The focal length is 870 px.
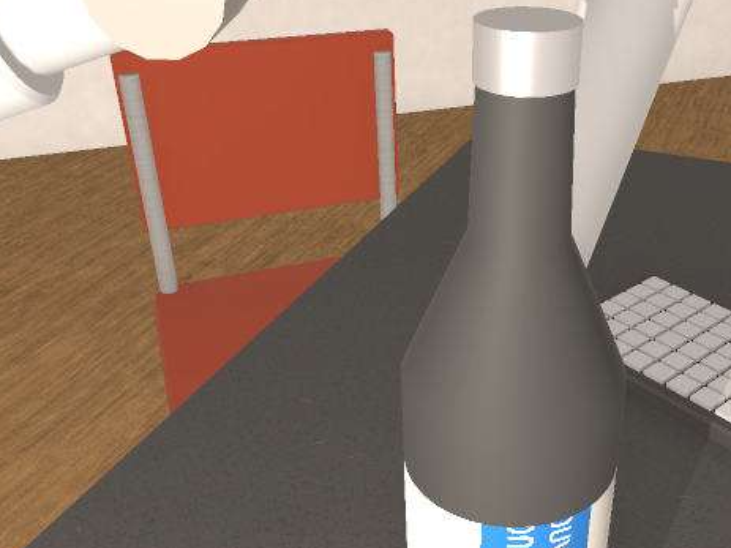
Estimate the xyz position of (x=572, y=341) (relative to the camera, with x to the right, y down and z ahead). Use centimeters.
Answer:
(6.2, 2.0, 25.6)

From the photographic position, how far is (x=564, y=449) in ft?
0.853

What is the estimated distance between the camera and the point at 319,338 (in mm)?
653

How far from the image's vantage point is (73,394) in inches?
80.28

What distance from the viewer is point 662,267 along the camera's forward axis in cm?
72.0

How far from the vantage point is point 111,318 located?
2.319 meters

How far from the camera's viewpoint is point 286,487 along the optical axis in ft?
1.692

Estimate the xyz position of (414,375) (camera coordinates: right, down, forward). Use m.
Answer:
(0.016, 0.032, 0.278)

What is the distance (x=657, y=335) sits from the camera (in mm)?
604

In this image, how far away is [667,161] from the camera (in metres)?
0.926

